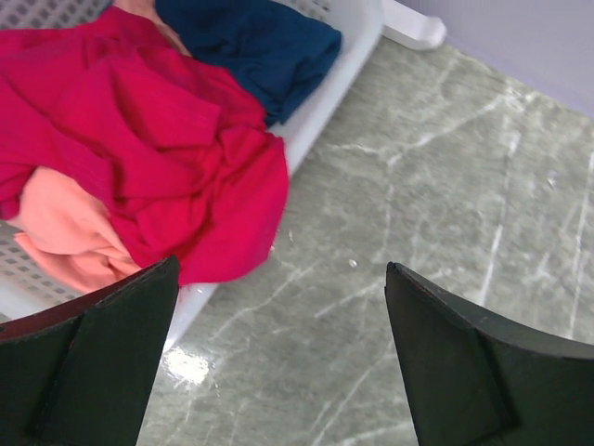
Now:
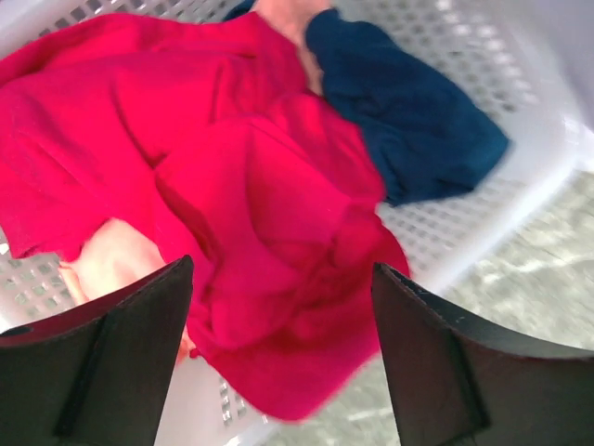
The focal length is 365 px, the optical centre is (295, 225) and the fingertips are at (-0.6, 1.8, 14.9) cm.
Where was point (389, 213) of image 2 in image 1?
[282, 130]
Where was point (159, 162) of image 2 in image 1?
[50, 110]
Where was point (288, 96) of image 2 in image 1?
[143, 46]
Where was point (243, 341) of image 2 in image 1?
[173, 240]
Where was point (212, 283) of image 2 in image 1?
[120, 192]
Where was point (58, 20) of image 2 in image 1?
out of view
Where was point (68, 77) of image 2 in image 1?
out of view
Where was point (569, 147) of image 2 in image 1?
[369, 15]
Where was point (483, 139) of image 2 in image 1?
[312, 34]
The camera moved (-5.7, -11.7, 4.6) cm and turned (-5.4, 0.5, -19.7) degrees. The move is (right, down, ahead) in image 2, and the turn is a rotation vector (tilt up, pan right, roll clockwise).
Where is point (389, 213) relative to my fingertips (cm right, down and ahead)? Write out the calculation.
Same point in image 1: (282, 130)
Lens distortion: small
Without the rotation = (282, 130) rotated by (5.4, -0.5, 19.7) degrees = (318, 94)
Shift in y = 94 - 213 = -119 px
Pixels from centre = 94 - 225 = -131 px
Depth = (focal length * move down - pixels from centre * move ahead) / shift = (365 * (-11.7) - (-131) * 4.6) / (-119) = (-4270.5 - (-602.6)) / (-119) = -3667.9 / (-119) = 30.8 cm
Right of the camera = (x - centre x) * depth / focal length = (389 - 295) * 30.8 / 365 = 7.9 cm
Down from the camera = (y - centre y) * depth / focal length = (213 - 225) * 30.8 / 365 = -1.0 cm
Offset = (right, down, depth) - fingertips = (7.9, -1.0, 30.8) - (-0.6, 1.8, 14.9) = (8.5, -2.8, 15.9) cm
Is that point where the fingertips would close? no
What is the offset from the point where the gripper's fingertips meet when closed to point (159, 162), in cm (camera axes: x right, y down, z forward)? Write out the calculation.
Same point in image 1: (50, 110)
Lens distortion: small
Without the rotation = (50, 110) rotated by (5.4, -0.5, 19.7) degrees = (96, -11)
Shift in y = -11 - 162 = -173 px
Pixels from centre = -11 - 225 = -236 px
Depth = (focal length * move down - pixels from centre * move ahead) / shift = (365 * (-11.7) - (-236) * 4.6) / (-173) = (-4270.5 - (-1085.6)) / (-173) = -3184.9 / (-173) = 18.4 cm
Right of the camera = (x - centre x) * depth / focal length = (159 - 295) * 18.4 / 365 = -6.9 cm
Down from the camera = (y - centre y) * depth / focal length = (162 - 225) * 18.4 / 365 = -3.2 cm
Offset = (right, down, depth) - fingertips = (-6.9, -3.2, 18.4) - (-0.6, 1.8, 14.9) = (-6.3, -5.0, 3.5) cm
Is that point where the fingertips would close? no
